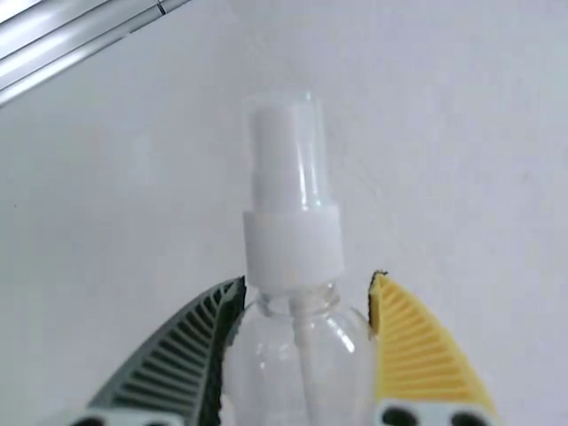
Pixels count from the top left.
camera to the spot at pixel column 515, row 236 distance pls
(Unit: cm)
25.5

Compared with the spot at pixel column 393, row 396, is the spot at pixel column 24, row 97 closer to the camera? Answer yes or no.
no

Give the depth of the spot at pixel column 426, row 61 relative to the camera. (Unit: cm)
28.5

Please estimate how far the spot at pixel column 24, row 97 lies from the spot at pixel column 393, row 396. (Unit: cm)
30.7

